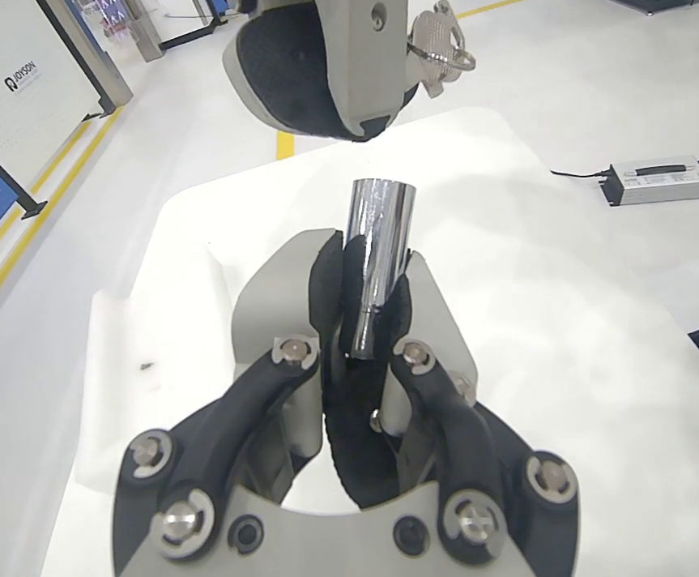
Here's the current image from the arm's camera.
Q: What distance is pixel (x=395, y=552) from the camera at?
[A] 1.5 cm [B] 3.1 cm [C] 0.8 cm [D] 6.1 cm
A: D
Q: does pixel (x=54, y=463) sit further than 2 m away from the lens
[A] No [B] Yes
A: A
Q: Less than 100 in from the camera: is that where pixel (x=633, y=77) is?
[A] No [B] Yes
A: B
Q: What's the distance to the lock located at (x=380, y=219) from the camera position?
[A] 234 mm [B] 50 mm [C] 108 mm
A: C
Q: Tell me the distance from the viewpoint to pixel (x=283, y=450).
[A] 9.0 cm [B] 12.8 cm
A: A
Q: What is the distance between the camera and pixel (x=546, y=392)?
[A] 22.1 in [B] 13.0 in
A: B
